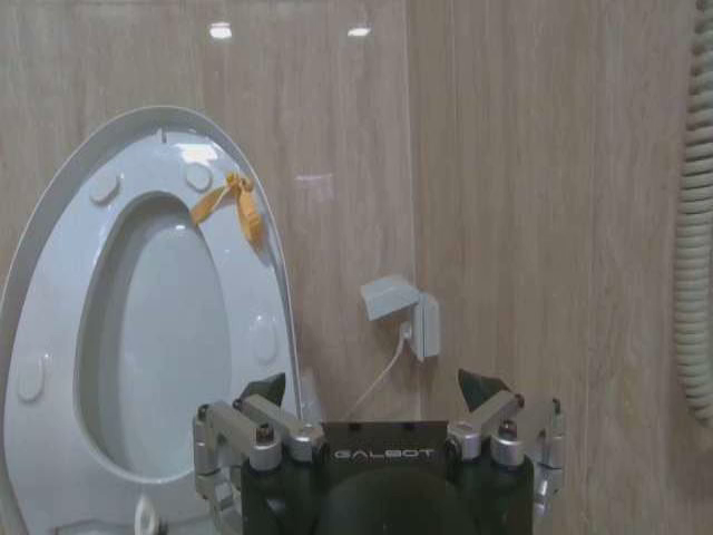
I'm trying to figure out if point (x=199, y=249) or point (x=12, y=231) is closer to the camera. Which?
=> Point (x=199, y=249) is closer to the camera.
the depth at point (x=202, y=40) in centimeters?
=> It's roughly 76.9 cm from the lens.
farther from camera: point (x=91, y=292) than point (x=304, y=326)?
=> No.
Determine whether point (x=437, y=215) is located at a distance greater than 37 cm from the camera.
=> Yes.
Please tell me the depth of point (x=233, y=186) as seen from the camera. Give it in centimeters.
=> The camera is 51.2 cm from point (x=233, y=186).
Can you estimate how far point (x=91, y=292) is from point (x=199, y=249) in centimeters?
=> Estimated: 14.9 cm.
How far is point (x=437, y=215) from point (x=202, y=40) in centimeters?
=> Around 57.1 cm.
